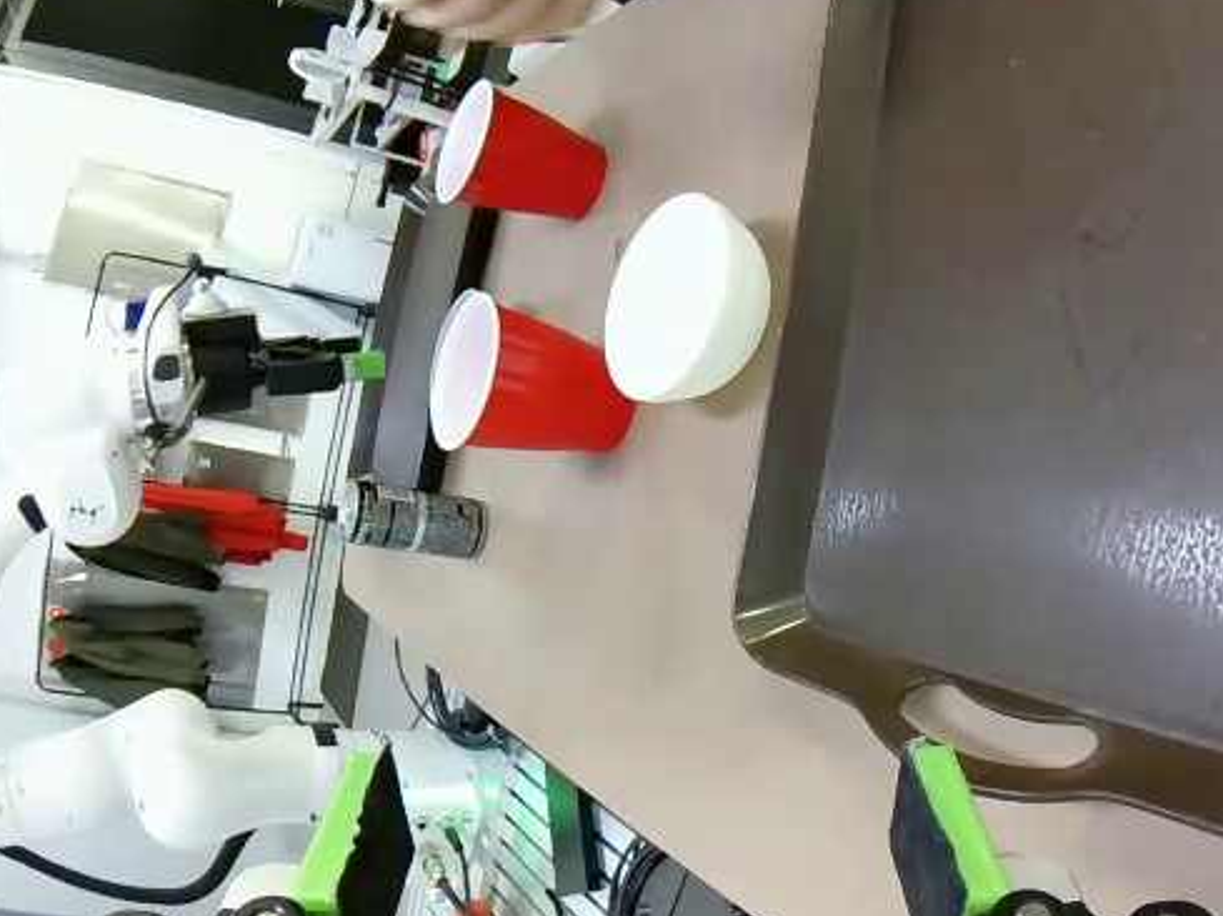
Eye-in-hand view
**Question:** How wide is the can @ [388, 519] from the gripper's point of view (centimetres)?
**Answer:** 4.8

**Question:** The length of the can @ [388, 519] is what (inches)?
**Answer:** 4.7

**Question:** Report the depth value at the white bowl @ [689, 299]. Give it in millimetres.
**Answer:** 442

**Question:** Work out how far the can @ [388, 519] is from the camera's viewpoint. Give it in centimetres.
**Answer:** 69.2

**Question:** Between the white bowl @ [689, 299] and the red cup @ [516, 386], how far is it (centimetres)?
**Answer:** 11.9

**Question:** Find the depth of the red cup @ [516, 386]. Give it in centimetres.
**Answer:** 50.7

